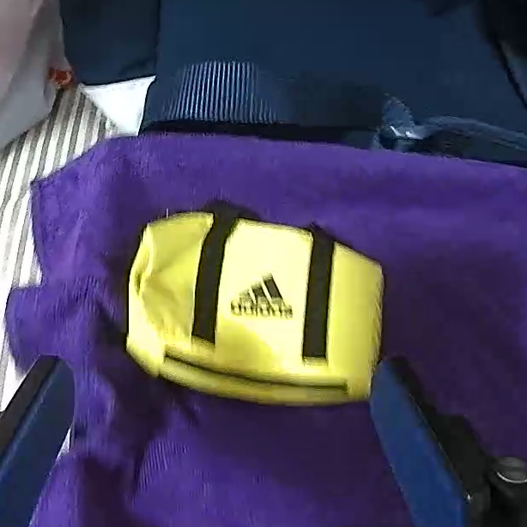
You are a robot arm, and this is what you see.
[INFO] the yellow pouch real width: 0.105 metres
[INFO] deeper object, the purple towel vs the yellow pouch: the yellow pouch
